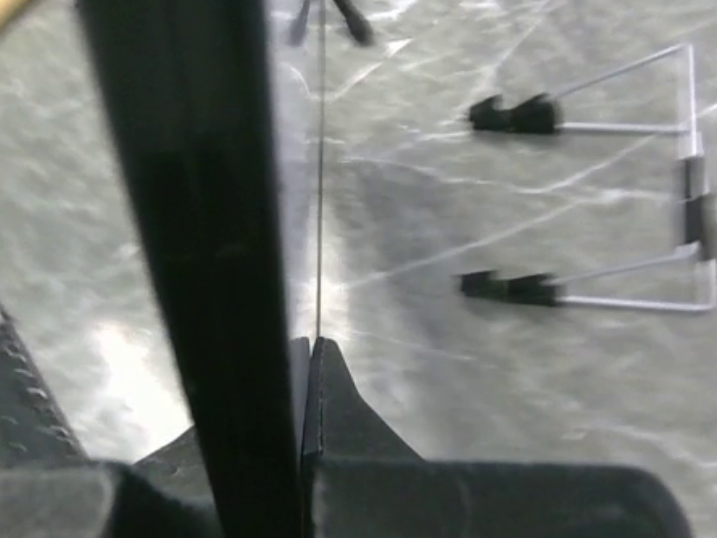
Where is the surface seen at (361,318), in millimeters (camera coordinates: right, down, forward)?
(2, 37, 476)

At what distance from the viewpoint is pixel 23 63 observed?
63.5 cm

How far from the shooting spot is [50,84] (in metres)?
0.618

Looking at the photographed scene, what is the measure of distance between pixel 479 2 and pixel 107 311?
0.428 metres

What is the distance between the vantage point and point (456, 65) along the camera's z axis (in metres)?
0.560

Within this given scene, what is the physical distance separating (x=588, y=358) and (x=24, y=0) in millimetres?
662

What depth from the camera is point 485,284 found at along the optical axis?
44.0cm

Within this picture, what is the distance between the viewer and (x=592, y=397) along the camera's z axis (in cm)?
43.3

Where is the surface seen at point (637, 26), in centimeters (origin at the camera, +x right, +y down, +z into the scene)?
(23.8, -20.7, 55.2)

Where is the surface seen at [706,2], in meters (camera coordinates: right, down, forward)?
(0.296, -0.227, 0.552)

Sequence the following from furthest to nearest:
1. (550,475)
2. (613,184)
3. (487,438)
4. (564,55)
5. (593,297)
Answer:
(564,55)
(613,184)
(593,297)
(487,438)
(550,475)

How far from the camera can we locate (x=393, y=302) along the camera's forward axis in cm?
47.9

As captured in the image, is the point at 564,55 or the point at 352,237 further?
the point at 564,55

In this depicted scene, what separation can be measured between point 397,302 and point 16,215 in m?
0.355

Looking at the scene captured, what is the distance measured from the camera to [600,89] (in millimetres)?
531

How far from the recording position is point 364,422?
9.3cm

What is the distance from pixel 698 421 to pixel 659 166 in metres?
0.194

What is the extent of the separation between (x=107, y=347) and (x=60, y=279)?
3.20 inches

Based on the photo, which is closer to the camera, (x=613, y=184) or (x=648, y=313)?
(x=648, y=313)

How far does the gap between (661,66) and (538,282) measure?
238 millimetres

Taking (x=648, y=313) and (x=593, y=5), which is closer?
(x=648, y=313)

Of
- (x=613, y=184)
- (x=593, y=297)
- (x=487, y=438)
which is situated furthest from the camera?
(x=613, y=184)

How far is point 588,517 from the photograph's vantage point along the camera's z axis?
0.110ft
